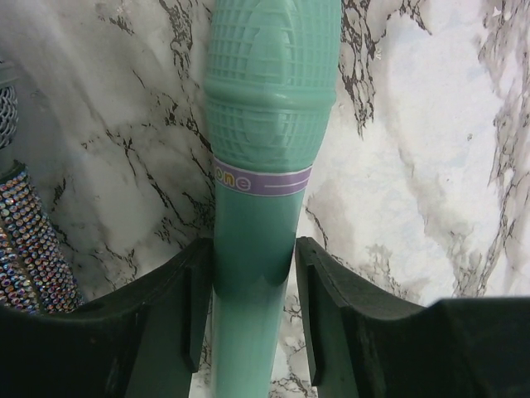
### To slide the teal microphone near (273, 51) toward the glittery silver microphone near (37, 281), which way should I push it, right or left, from the camera's view?
Left.

### Which edge of the glittery silver microphone near (37, 281), left or right as the camera sees it, should a person grab to hold it at the end nearest the gripper?
Right.

